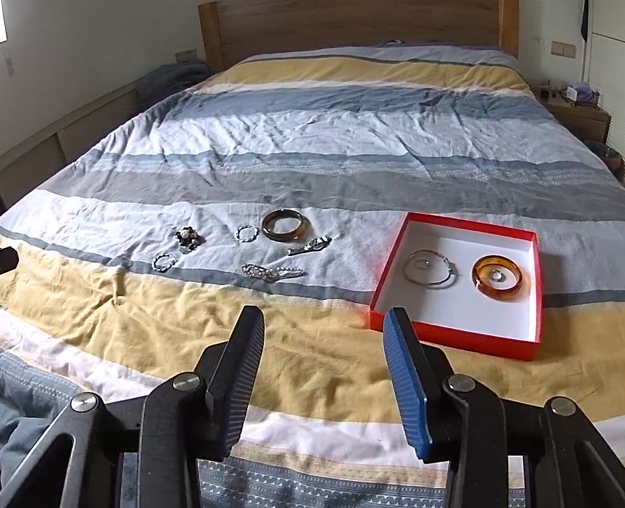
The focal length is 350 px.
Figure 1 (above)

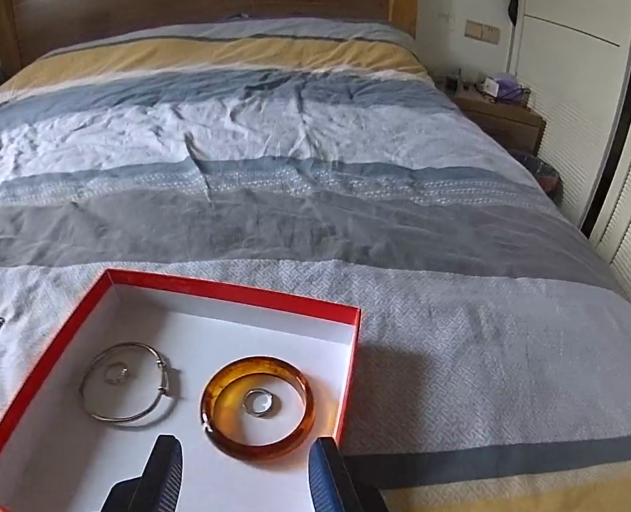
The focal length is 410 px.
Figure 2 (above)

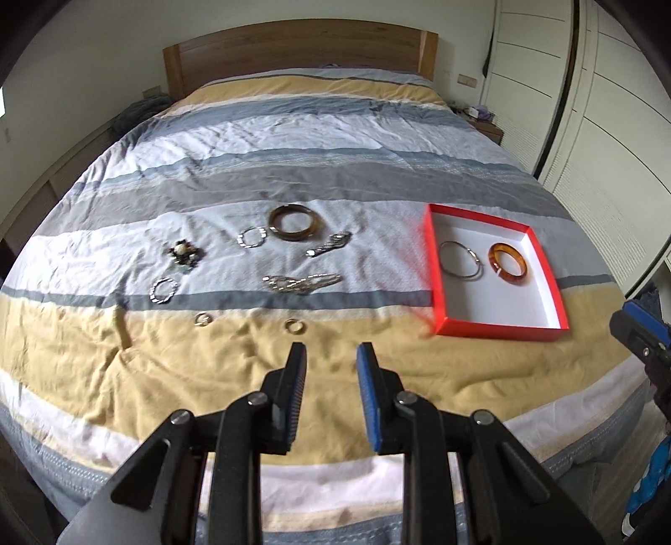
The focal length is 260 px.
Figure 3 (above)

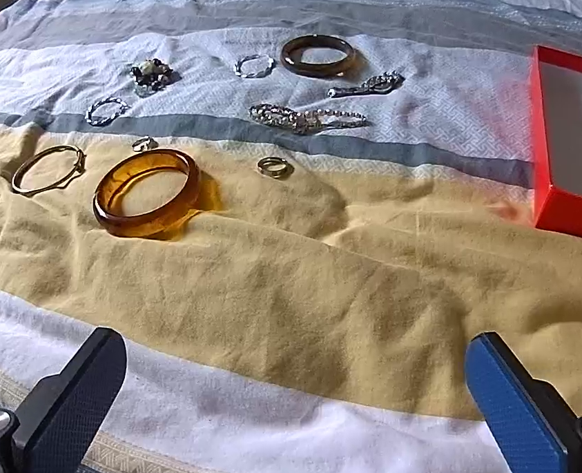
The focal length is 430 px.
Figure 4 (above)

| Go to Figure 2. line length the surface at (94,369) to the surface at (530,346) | 35.4 cm |
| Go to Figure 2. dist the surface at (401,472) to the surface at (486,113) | 153.4 cm |
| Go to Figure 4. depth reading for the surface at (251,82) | 36.9 cm |
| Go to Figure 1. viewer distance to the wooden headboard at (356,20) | 158.0 cm |
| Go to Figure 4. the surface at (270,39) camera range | 42.4 cm |
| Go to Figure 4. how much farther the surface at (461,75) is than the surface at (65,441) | 28.1 cm |
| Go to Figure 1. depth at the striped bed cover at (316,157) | 80.7 cm |
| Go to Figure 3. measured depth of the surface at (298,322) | 27.9 cm |
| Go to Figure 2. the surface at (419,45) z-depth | 164.2 cm |
